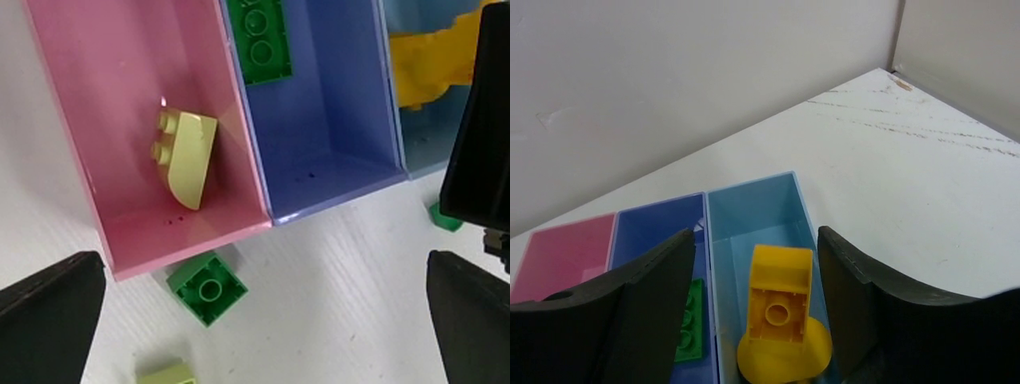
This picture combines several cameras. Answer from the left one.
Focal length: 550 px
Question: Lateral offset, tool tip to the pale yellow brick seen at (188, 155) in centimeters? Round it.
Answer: Left: 4 cm

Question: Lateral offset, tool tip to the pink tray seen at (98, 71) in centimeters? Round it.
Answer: Left: 9 cm

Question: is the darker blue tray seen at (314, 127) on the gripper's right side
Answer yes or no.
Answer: Yes

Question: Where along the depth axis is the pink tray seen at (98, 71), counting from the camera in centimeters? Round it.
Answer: 27 cm

